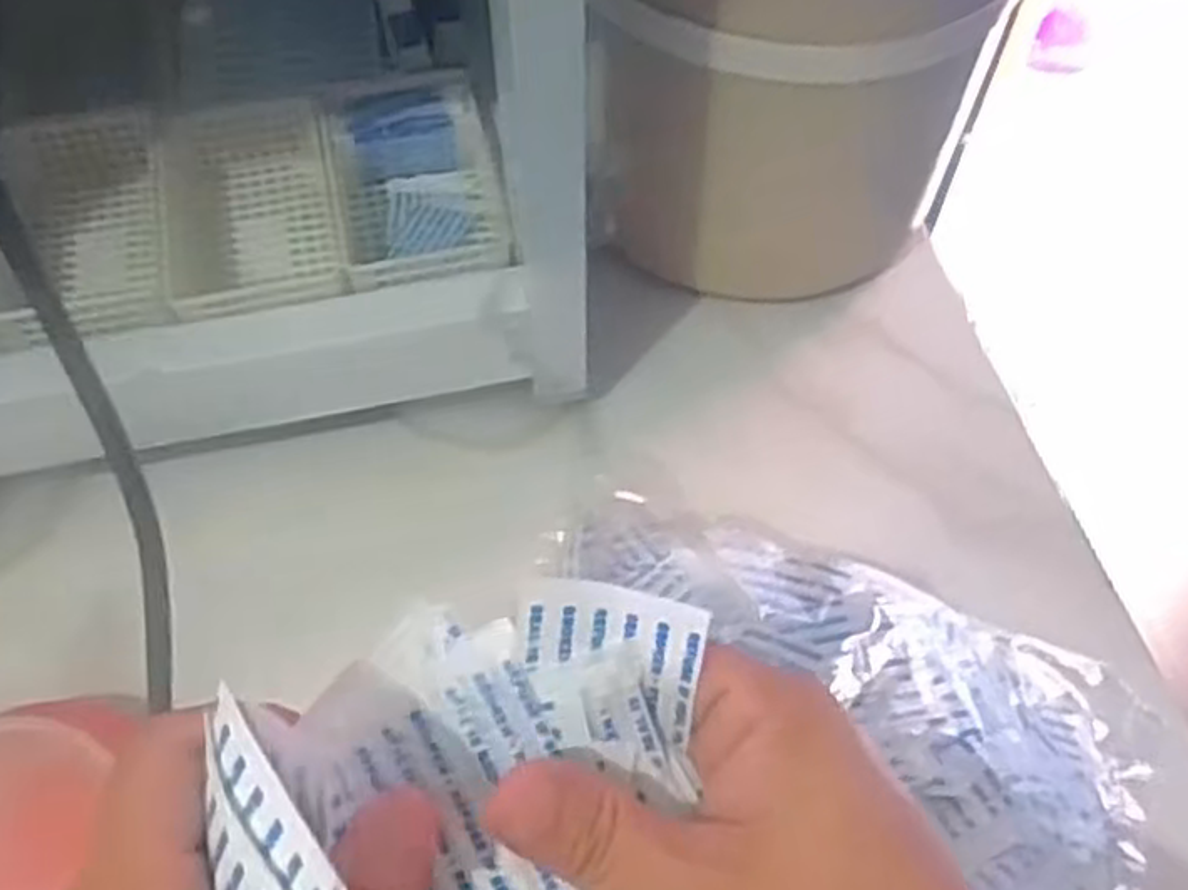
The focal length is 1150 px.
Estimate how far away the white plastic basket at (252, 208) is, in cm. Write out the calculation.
Edge pixels: (252, 102), (252, 311)
Real size ≈ 9.8 cm
Apparent size = 311 - 102 = 209 px
Distance = focal length * real size / apparent size = 1150 * 9.8 / 209 = 53.9 cm
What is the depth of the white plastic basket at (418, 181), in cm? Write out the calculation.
Edge pixels: (401, 75), (431, 278)
Real size ≈ 9.8 cm
Apparent size = sqrt((431 - 401)^2 + (278 - 75)^2) = 205 px
Distance = focal length * real size / apparent size = 1150 * 9.8 / 205 = 55.0 cm
